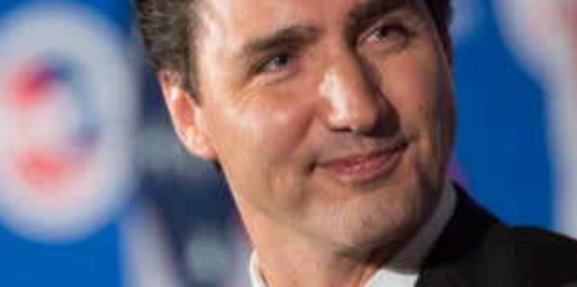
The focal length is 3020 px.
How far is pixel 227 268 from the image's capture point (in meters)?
7.57

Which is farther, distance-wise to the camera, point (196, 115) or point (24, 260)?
point (24, 260)

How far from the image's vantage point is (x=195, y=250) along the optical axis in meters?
7.63

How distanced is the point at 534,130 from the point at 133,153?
121 cm

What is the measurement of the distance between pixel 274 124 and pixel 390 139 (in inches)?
7.4

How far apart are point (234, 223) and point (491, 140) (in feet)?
2.57

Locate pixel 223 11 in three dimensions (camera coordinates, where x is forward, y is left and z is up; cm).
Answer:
(446, 10, 19)

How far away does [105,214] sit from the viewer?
308 inches

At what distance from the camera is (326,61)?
4.24m

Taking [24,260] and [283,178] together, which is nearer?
[283,178]

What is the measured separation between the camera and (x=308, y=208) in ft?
14.2

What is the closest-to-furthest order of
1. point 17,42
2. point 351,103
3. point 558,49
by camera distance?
point 351,103
point 558,49
point 17,42

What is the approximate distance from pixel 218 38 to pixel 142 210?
323 centimetres

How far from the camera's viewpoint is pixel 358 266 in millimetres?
4459

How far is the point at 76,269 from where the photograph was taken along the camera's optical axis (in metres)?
7.95

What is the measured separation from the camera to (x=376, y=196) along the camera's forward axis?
4.22 m

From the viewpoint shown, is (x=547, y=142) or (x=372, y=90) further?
(x=547, y=142)

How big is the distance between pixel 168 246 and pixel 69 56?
25.2 inches

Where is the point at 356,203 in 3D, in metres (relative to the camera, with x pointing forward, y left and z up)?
(4.22, -0.10, -0.08)

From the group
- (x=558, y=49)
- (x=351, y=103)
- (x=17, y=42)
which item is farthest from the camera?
(x=17, y=42)

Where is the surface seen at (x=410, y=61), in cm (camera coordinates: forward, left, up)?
(429, -17, 12)

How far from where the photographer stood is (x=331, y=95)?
13.8ft

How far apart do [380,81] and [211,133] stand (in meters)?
0.47
